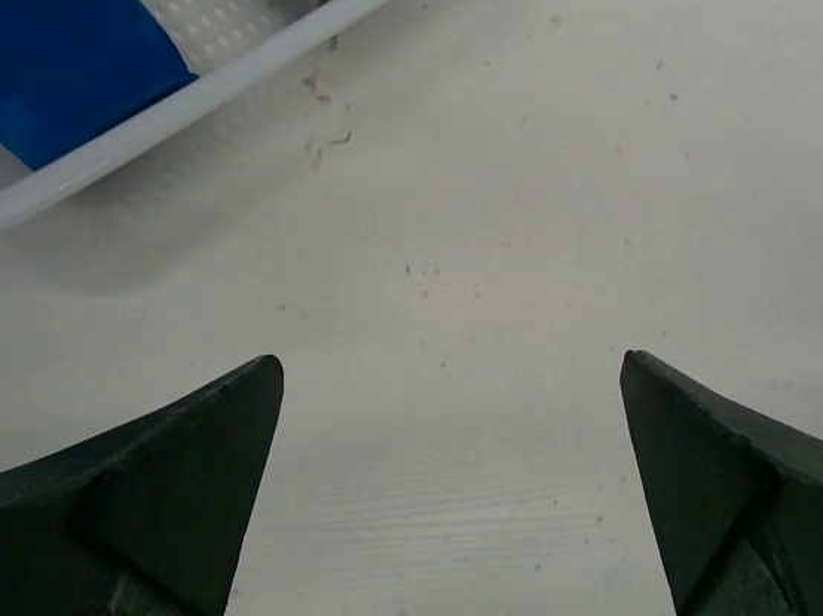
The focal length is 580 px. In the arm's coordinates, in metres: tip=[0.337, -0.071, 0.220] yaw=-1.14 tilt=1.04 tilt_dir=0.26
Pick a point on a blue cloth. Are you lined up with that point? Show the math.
Blue cloth: pixel (86, 58)
Where the gripper would land if lowered straight down: (367, 364)
Offset right in the picture ≈ -0.142 m
Offset up in the picture ≈ 0.141 m
Picture right, in the arm's axes = (cos(yaw), sin(yaw)) = (cos(-1.14), sin(-1.14)) = (0.418, -0.909)
Picture up, in the arm's axes = (-sin(yaw), cos(yaw)) = (0.909, 0.418)
Move = offset right * picture right + offset up * picture up = -0.142 * (0.418, -0.909) + 0.141 * (0.909, 0.418) = (0.069, 0.188) m
Goal = tip + move = (0.337, -0.071) + (0.069, 0.188) = (0.406, 0.117) m
Length of the move = sqrt(0.069^2 + 0.188^2) = 0.200 m
Lined up (within 0.02 m)? 0.200 >= 0.02, so no
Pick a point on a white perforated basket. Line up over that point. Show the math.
White perforated basket: pixel (229, 36)
Where the gripper would land if lowered straight down: (367, 364)
Offset right in the picture ≈ -0.090 m
Offset up in the picture ≈ 0.193 m
Picture right, in the arm's axes = (cos(yaw), sin(yaw)) = (cos(-1.14), sin(-1.14)) = (0.418, -0.909)
Picture up, in the arm's axes = (-sin(yaw), cos(yaw)) = (0.909, 0.418)
Move = offset right * picture right + offset up * picture up = -0.090 * (0.418, -0.909) + 0.193 * (0.909, 0.418) = (0.138, 0.162) m
Goal = tip + move = (0.337, -0.071) + (0.138, 0.162) = (0.475, 0.091) m
Length of the move = sqrt(0.138^2 + 0.162^2) = 0.213 m
Lined up already (within 0.02 m)? 0.213 >= 0.02, so no
